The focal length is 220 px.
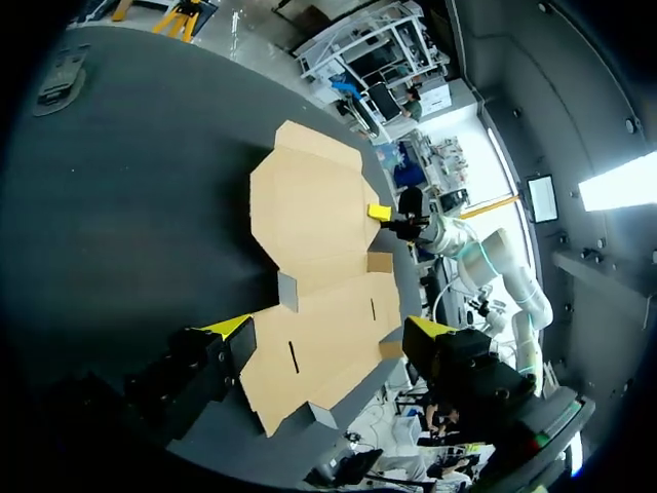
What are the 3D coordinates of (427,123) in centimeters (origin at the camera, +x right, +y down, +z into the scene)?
(210.5, -253.3, 386.2)

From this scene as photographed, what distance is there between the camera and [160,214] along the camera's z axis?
0.515 feet

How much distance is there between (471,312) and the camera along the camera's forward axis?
3412 millimetres

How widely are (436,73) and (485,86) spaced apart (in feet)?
4.907

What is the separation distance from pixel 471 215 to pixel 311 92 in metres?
2.450

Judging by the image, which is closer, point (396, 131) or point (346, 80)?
point (346, 80)

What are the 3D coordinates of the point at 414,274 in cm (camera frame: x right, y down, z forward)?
(30.9, 12.5, 75.1)

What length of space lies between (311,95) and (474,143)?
3788 mm

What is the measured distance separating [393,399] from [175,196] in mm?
2373

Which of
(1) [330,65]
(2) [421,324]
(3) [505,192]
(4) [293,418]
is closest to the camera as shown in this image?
(2) [421,324]

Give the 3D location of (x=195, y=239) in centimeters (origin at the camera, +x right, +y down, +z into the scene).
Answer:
(-13.2, -0.1, 18.4)

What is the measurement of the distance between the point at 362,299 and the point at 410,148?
4642mm

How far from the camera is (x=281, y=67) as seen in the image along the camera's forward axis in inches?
77.84

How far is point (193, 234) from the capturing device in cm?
18.3

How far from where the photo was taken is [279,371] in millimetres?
209

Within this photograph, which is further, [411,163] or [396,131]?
[411,163]

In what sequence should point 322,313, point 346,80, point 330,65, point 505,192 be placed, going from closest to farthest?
point 322,313
point 330,65
point 346,80
point 505,192

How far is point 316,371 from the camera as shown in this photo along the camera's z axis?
0.253 meters

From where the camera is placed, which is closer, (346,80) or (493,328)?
(493,328)

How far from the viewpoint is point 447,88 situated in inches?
112.63

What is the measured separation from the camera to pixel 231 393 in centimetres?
15.6

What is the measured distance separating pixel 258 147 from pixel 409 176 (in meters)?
4.427

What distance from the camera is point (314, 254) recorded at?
0.282 metres
